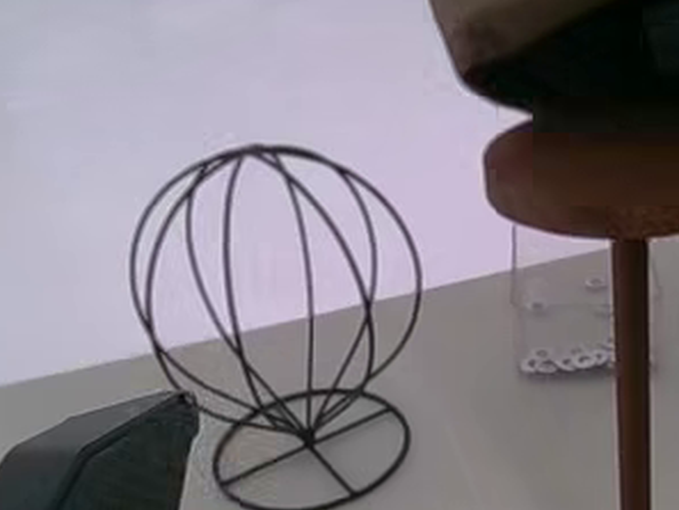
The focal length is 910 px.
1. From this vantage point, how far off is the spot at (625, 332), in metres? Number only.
0.279
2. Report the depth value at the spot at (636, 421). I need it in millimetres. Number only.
297
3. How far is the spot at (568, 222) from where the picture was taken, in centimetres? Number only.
23.7
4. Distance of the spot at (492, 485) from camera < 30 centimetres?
nope
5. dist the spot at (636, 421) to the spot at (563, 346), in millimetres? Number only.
337
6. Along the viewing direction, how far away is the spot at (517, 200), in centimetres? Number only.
24.7
